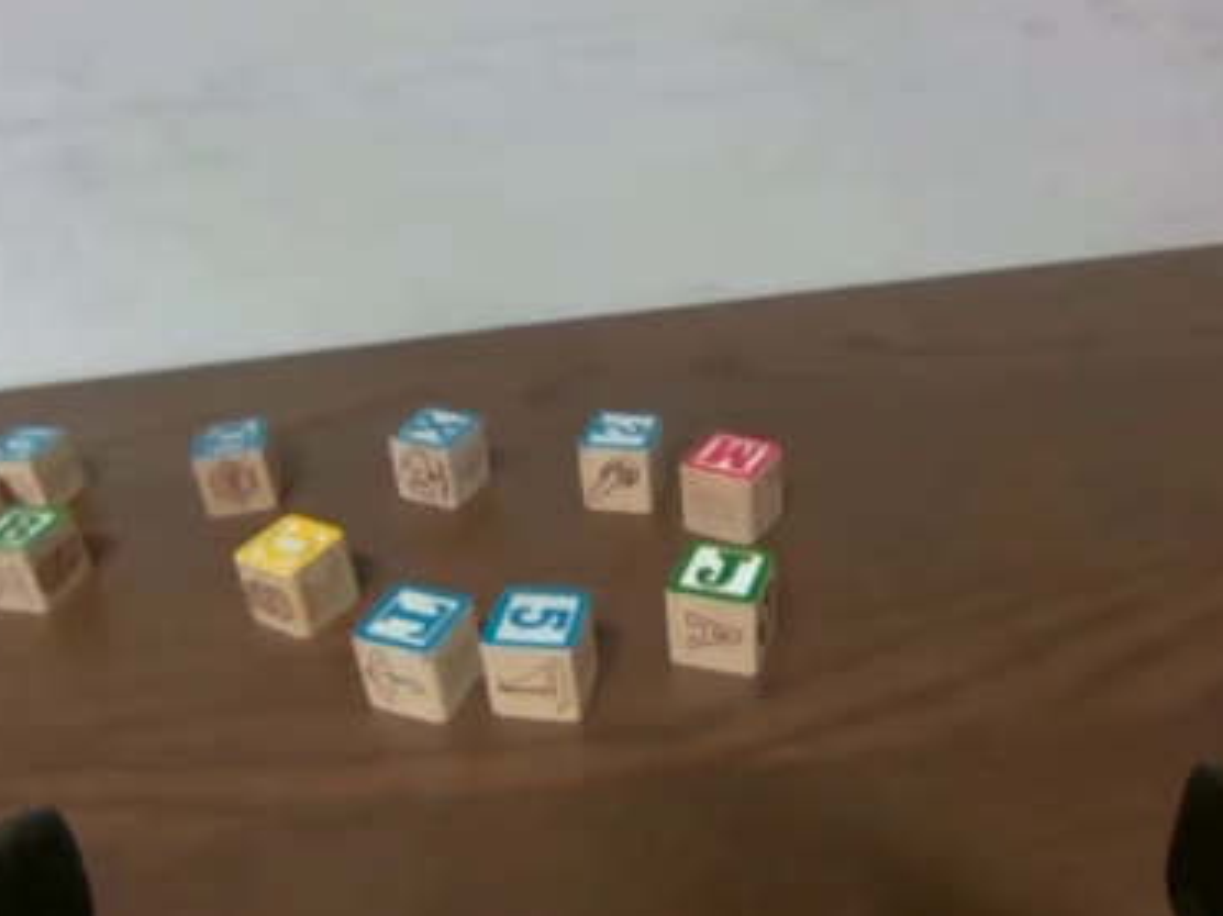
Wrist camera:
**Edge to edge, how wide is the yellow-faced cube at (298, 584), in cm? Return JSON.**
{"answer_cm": 4.1}

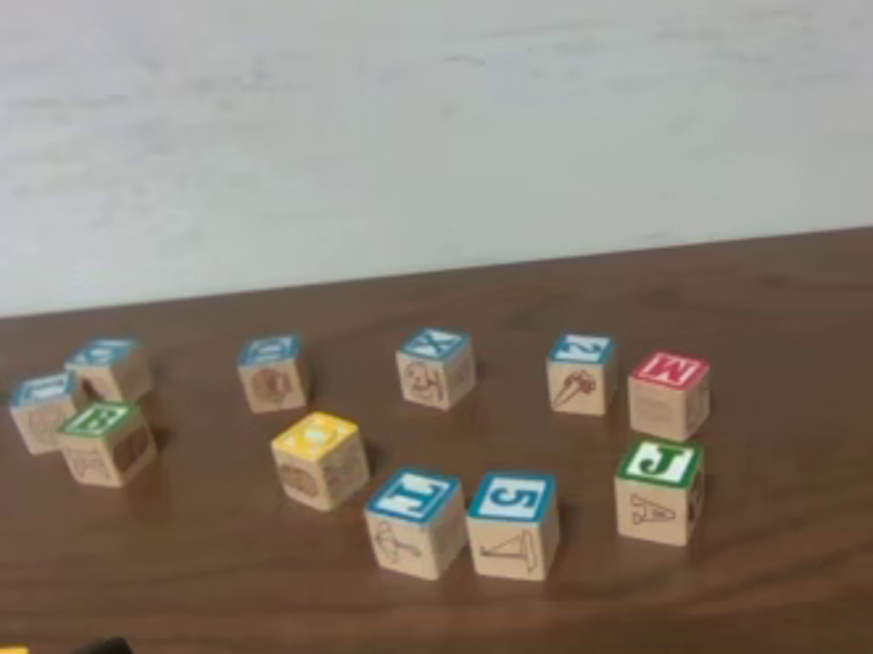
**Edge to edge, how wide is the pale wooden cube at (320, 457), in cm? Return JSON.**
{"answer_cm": 4.0}

